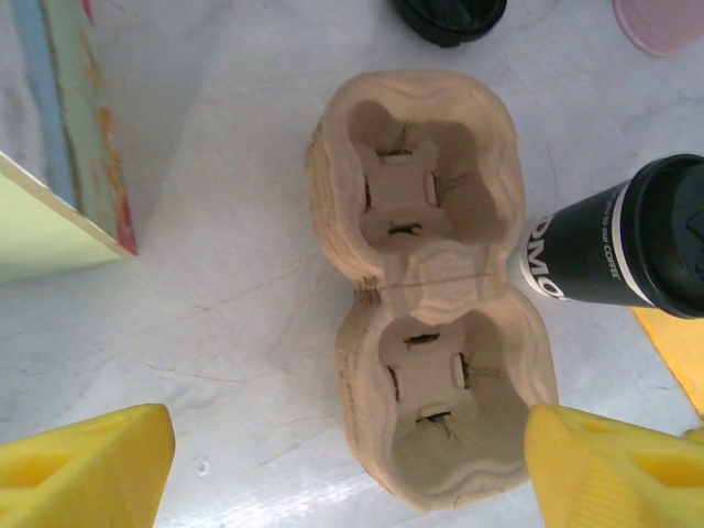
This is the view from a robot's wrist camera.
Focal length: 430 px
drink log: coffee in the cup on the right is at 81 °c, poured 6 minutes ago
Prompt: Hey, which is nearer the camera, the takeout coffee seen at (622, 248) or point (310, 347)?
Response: That's the takeout coffee seen at (622, 248).

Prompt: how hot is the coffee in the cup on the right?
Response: 81 °c

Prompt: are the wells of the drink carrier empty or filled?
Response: both of the wells are empty.

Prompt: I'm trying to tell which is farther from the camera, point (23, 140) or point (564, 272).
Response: Point (564, 272), it's more distant.

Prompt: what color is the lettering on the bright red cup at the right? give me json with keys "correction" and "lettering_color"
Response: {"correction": "the cup is black, not bright red", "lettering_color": "white"}

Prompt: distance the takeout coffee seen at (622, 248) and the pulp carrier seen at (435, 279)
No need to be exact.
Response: My estimate is 11 cm.

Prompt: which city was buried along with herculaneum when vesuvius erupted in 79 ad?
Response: pompeii

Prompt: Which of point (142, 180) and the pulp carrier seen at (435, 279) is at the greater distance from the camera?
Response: Point (142, 180).

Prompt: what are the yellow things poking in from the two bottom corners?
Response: they look like the fingers of the gripper.

